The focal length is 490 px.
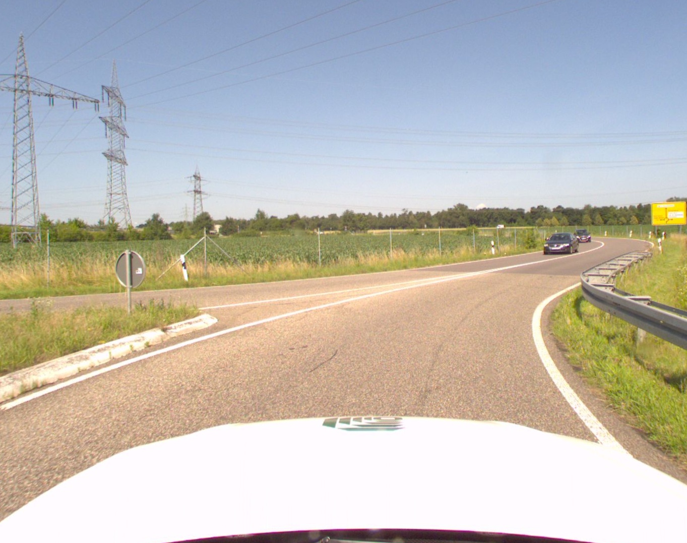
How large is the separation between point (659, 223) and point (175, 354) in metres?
64.2

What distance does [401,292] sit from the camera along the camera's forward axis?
42.6 feet

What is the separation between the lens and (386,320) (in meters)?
8.84

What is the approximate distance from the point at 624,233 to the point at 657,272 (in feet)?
206

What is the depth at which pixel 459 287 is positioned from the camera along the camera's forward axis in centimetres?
1405

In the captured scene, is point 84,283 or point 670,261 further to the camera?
point 670,261

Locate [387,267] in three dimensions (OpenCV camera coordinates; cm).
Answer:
(200, -21, 2184)

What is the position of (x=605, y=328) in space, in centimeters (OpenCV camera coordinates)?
(407, 86, 758)

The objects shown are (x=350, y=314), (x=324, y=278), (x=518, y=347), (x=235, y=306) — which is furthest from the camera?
(x=324, y=278)

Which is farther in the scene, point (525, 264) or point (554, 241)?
point (554, 241)

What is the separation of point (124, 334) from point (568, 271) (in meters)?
16.9

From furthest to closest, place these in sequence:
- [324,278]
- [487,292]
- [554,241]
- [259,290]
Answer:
[554,241] > [324,278] > [259,290] > [487,292]

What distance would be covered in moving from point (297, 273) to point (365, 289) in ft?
21.1

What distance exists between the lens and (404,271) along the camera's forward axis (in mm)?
20950

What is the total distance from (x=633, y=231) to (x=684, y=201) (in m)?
11.6

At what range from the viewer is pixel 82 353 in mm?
5989

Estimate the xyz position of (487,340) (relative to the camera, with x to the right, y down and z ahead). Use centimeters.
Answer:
(215, 99, 728)

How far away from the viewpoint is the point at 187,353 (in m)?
6.56

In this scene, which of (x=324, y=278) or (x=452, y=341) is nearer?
(x=452, y=341)

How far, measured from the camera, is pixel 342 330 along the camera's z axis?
7883mm

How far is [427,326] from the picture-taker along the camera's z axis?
816 cm

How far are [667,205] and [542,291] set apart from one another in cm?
5444

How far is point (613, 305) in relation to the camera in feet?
21.4
